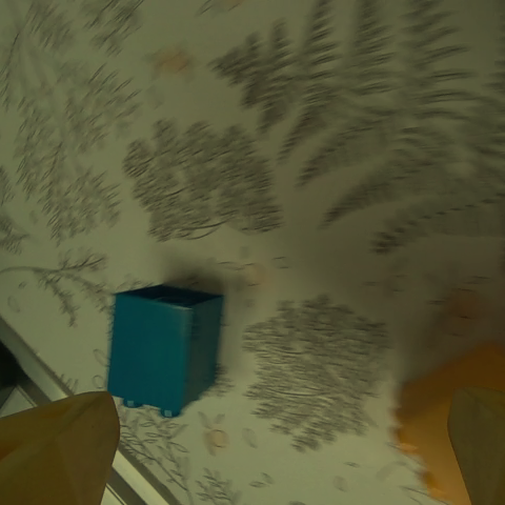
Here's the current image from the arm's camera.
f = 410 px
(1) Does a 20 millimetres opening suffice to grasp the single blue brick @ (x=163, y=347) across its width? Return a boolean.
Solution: false
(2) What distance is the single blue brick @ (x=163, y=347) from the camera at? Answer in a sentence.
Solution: The camera sees the single blue brick @ (x=163, y=347) at a depth of 146 millimetres.
